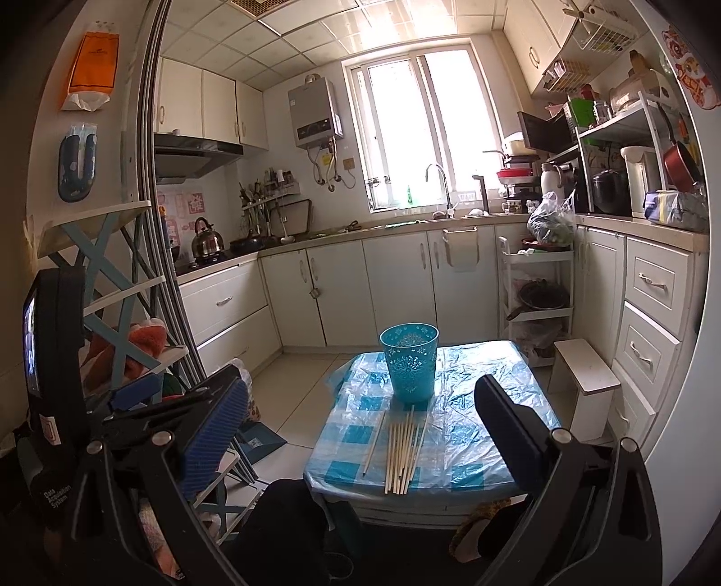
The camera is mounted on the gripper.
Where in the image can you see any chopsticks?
(402,451)

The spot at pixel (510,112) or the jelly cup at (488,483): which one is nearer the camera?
I can't tell, because I don't see any jelly cup.

